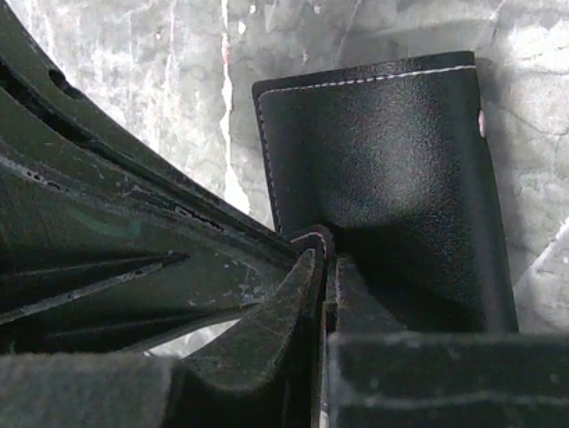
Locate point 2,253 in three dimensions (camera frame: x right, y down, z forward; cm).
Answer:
(-6.0, 0.8, 12.5)

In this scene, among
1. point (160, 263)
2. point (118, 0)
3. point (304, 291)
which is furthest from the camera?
point (118, 0)

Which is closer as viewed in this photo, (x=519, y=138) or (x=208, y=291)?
(x=519, y=138)

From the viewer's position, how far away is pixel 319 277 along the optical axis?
4.98 inches

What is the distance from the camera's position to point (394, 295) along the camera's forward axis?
0.462 feet

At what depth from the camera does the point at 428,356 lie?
0.108 feet

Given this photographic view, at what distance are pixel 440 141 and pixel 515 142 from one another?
18mm

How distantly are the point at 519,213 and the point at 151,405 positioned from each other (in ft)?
0.364

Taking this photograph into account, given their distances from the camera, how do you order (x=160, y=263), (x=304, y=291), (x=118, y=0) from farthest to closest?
(x=118, y=0)
(x=160, y=263)
(x=304, y=291)

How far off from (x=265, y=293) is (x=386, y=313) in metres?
0.053

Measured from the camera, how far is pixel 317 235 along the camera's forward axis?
15.4cm

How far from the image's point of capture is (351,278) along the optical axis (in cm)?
11.9

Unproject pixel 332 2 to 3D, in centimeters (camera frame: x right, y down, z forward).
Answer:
(1.3, -5.8, 14.8)

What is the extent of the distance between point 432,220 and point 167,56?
139 mm

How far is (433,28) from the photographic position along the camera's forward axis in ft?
0.414

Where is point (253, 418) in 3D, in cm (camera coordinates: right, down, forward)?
(-0.3, 1.8, 4.9)

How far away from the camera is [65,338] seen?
0.138 m

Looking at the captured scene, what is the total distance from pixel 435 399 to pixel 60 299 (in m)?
0.118

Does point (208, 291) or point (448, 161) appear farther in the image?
point (208, 291)

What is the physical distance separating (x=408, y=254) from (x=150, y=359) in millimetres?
106

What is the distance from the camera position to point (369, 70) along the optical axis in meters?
0.131

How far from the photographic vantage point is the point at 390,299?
14.3 cm

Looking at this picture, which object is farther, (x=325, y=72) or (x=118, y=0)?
(x=118, y=0)
